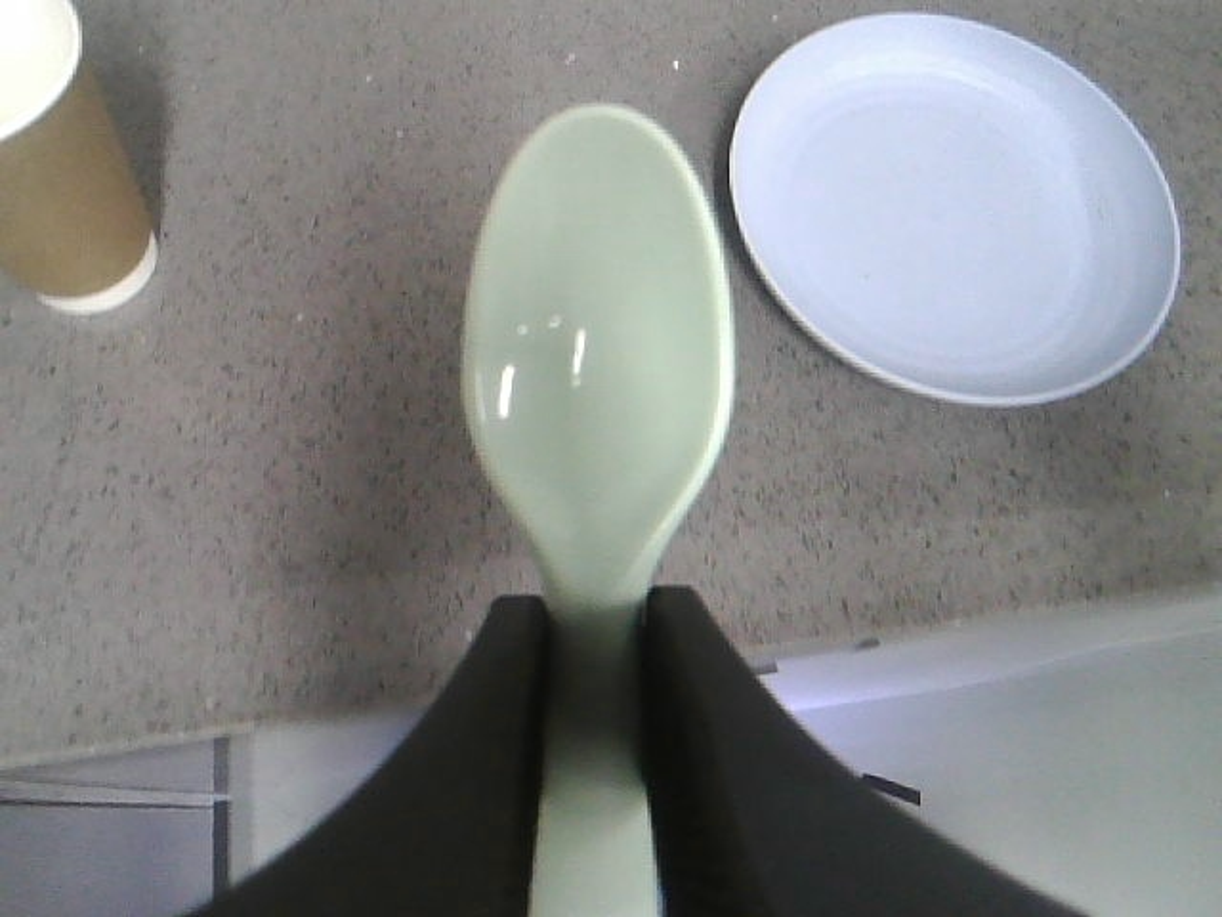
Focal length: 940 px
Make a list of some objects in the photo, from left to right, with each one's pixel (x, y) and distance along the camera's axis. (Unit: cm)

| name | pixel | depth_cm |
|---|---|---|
| brown paper cup | [75, 222] | 36.5 |
| white plate | [955, 211] | 47.5 |

